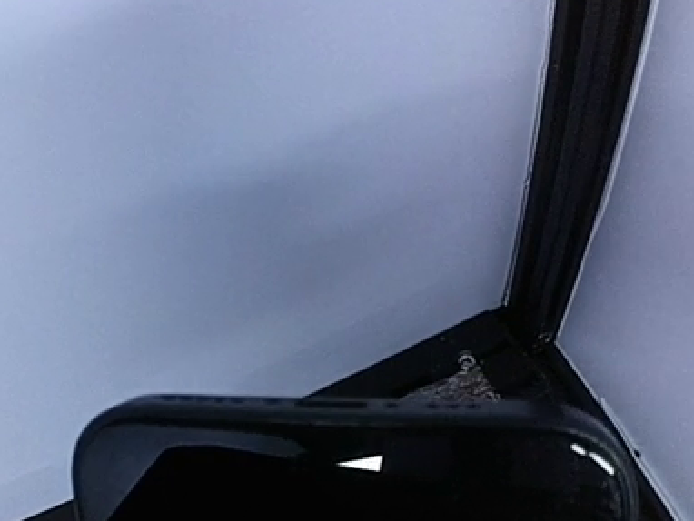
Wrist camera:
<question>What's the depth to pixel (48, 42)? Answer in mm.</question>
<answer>168 mm</answer>
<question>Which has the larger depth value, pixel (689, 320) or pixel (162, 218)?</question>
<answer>pixel (689, 320)</answer>
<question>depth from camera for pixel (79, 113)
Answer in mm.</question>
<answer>189 mm</answer>
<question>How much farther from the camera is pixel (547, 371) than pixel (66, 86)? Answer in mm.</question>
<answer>216 mm</answer>
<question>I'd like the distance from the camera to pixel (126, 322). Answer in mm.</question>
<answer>264 mm</answer>
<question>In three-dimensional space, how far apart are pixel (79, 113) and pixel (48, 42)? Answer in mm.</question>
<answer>28 mm</answer>
